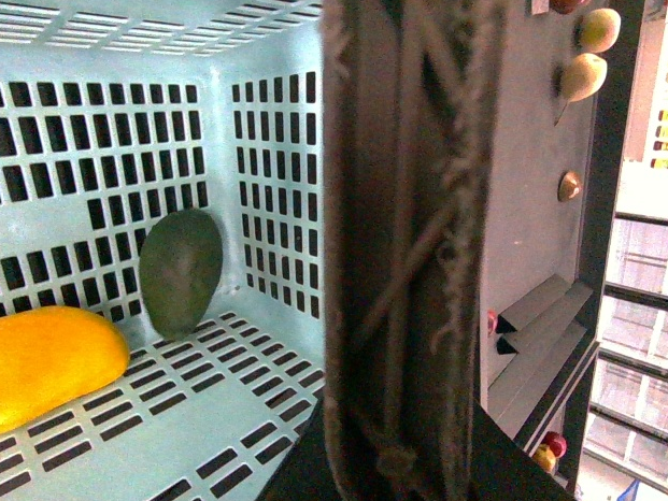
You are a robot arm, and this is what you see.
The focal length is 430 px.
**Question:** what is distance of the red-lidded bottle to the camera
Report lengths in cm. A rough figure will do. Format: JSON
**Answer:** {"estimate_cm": null}

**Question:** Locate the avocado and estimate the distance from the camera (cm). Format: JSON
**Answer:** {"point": [181, 272], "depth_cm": 31}

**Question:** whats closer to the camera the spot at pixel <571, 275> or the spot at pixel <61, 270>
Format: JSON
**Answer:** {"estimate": "spot at pixel <61, 270>"}

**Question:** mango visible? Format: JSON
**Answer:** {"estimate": true}

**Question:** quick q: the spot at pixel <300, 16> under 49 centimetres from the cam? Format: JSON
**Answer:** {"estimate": true}

